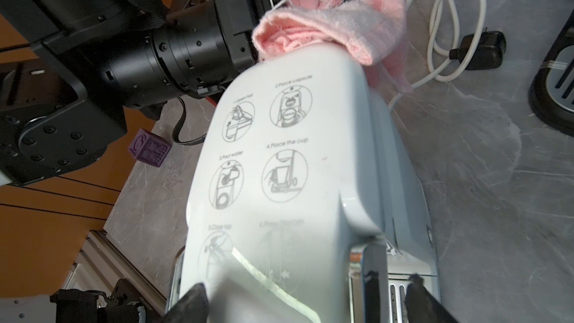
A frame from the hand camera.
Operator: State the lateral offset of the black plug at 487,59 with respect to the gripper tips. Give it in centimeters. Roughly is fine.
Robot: Right by 22 centimeters.
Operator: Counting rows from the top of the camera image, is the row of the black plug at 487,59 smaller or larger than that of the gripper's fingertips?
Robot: Smaller.
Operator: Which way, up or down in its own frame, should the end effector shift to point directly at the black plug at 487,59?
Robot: Up.
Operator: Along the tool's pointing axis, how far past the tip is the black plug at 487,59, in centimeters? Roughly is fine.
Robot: Approximately 26 centimeters.
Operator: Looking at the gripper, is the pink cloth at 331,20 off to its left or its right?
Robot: Right.
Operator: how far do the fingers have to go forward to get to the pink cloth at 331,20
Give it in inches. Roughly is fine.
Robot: Approximately 4 inches.
